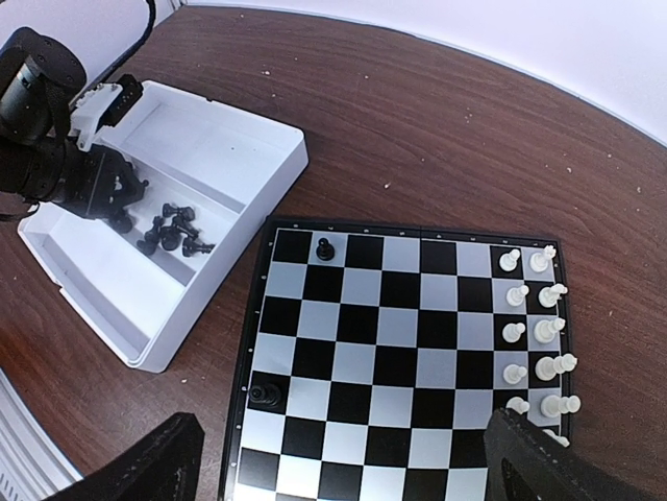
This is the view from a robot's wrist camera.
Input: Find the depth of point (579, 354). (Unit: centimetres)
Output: 26.2
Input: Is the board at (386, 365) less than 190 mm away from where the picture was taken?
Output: No
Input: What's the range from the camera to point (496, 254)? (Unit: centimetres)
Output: 29.4
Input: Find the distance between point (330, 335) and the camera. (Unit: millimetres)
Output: 273
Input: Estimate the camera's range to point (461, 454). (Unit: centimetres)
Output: 22.5
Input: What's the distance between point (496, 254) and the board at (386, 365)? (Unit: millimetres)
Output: 138
